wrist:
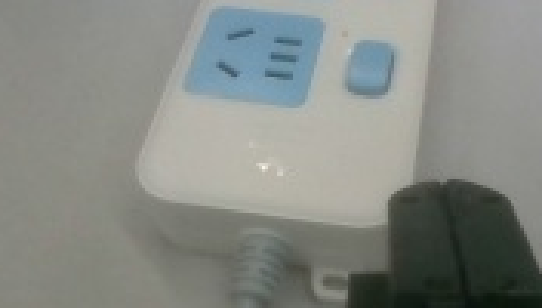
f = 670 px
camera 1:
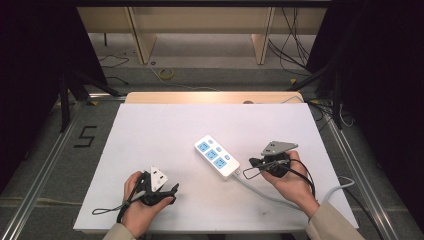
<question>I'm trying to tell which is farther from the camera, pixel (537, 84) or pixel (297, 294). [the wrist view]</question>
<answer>pixel (537, 84)</answer>
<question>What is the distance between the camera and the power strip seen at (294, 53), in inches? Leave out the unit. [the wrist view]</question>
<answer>8</answer>
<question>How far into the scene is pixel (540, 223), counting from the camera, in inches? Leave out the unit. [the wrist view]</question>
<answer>7</answer>
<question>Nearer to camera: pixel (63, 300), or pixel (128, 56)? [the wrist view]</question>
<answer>pixel (63, 300)</answer>
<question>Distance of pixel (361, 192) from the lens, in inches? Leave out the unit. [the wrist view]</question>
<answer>7</answer>
